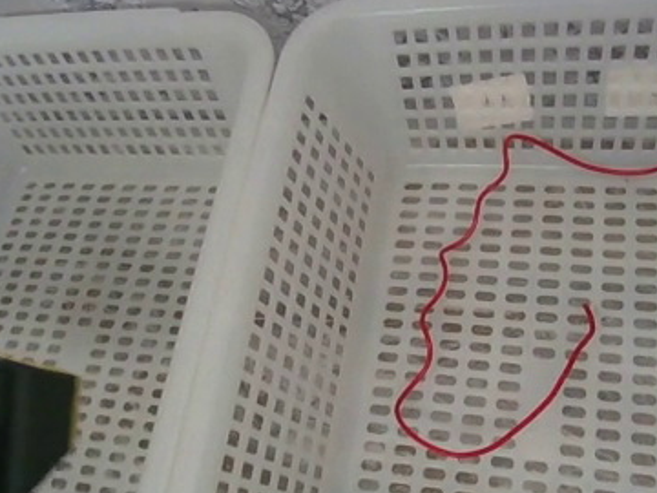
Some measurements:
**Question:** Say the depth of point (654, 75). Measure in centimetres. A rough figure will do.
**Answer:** 35 cm

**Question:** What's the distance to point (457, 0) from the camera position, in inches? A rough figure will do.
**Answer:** 14 in

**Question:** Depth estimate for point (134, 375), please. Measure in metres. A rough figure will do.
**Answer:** 0.41 m

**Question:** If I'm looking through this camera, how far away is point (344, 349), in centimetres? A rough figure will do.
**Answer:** 37 cm

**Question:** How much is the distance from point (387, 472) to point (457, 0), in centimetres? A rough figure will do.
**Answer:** 23 cm

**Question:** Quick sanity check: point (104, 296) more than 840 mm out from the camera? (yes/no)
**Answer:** no

